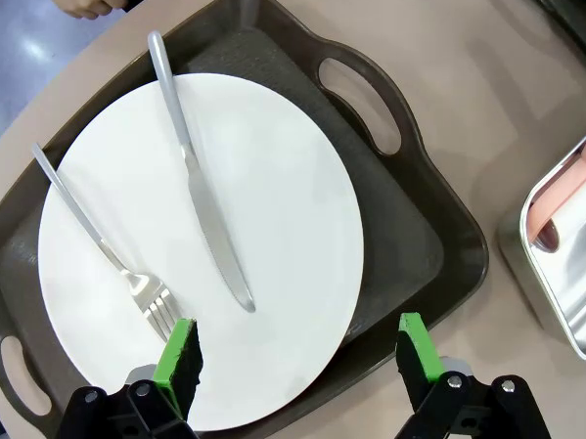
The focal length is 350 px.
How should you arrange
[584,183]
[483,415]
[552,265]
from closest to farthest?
[483,415] < [584,183] < [552,265]

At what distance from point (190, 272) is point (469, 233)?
187 mm

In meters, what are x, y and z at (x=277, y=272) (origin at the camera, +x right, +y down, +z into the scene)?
(-0.010, 0.034, 0.227)

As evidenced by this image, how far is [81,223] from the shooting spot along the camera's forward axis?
23.7 cm

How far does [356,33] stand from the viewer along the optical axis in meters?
0.26

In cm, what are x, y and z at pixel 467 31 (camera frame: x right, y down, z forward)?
(14.8, -16.0, 24.8)

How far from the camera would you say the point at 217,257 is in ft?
0.77

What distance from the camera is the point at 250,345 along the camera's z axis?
0.22 m

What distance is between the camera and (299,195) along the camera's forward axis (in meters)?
0.23

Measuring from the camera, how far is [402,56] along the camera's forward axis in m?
0.25

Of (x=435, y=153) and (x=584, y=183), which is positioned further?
(x=435, y=153)

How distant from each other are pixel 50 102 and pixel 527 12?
18.90 inches

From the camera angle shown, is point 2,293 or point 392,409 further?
point 2,293

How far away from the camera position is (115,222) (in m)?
0.24

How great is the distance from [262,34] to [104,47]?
6.50 inches

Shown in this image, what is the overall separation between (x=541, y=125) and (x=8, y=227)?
0.49 metres

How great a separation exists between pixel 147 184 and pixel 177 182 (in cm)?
2.5

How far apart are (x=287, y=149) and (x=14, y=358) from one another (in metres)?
0.34

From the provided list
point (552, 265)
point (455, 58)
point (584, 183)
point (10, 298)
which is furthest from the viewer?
point (10, 298)

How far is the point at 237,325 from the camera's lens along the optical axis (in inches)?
8.96

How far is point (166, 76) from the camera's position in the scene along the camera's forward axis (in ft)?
0.78

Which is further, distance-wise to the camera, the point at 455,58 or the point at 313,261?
the point at 455,58

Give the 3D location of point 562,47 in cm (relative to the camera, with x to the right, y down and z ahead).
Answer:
(25.2, -16.3, 23.6)
